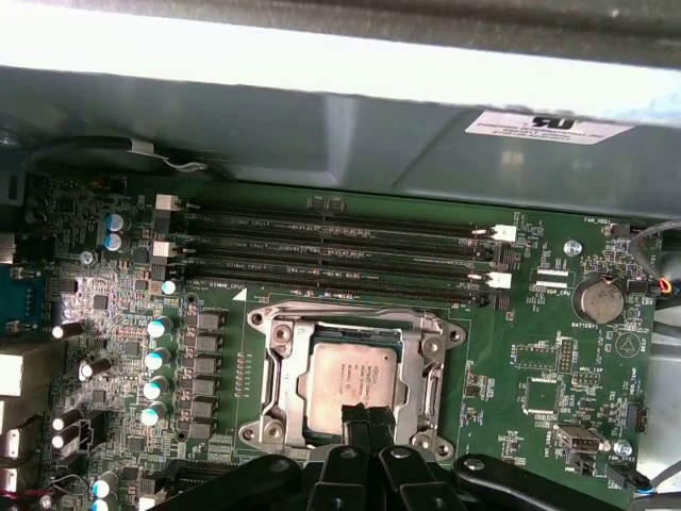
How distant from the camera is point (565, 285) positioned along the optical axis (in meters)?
0.201

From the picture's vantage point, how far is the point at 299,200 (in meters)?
0.198

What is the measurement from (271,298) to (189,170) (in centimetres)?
6.8

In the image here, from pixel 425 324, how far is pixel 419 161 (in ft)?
0.304

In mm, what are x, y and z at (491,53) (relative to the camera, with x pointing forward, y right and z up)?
(49, 18, 25)

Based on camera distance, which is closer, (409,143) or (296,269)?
(409,143)

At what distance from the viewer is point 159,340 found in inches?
7.83

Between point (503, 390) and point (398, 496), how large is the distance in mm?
128

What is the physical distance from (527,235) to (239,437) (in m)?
0.168

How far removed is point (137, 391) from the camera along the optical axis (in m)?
0.200

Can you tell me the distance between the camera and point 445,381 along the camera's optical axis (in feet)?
0.662

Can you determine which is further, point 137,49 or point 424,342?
point 424,342

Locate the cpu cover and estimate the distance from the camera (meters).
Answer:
(428, 373), 0.196 meters

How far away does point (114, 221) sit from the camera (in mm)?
189

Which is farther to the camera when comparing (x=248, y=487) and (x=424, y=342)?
(x=424, y=342)

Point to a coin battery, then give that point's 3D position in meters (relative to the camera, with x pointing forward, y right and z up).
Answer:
(598,301), at (0.195, 0.121, -0.019)

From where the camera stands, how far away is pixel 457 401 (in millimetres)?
202

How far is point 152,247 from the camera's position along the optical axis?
18.1 cm

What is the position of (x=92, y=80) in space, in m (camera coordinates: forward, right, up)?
(0.096, -0.058, 0.042)
